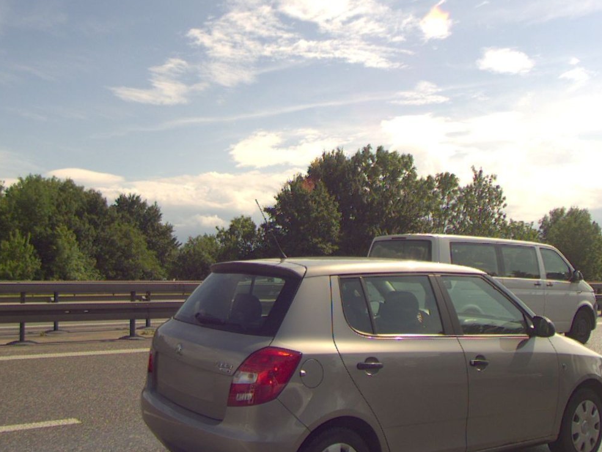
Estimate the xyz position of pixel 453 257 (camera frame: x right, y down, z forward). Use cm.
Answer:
(310, 62, 1274)

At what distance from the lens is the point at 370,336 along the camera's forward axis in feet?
11.9

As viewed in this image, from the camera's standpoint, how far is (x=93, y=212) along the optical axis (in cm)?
5740

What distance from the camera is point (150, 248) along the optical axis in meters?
62.6

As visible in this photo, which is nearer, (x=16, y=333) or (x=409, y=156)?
(x=16, y=333)

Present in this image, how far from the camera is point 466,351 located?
3.96 meters

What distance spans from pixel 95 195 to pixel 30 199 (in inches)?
318

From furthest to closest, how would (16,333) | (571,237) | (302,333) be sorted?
(571,237) → (16,333) → (302,333)

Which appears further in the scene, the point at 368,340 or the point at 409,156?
the point at 409,156

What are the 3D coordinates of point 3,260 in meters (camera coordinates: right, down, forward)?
(-23.81, 2.63, 45.85)

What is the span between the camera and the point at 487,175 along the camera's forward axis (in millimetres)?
58585

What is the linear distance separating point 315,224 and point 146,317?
43.9m

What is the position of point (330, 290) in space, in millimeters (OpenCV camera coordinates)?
(218, 467, 4578)

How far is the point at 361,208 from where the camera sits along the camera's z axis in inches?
1986

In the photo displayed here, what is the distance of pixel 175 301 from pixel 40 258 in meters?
56.4

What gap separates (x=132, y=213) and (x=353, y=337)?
242 feet

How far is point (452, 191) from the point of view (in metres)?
59.0

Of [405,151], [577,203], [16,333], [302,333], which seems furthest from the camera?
[577,203]

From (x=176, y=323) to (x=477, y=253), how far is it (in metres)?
8.35

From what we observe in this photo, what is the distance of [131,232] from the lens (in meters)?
60.3

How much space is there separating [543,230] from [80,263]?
4959cm

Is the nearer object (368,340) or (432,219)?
(368,340)

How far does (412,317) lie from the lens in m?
3.70
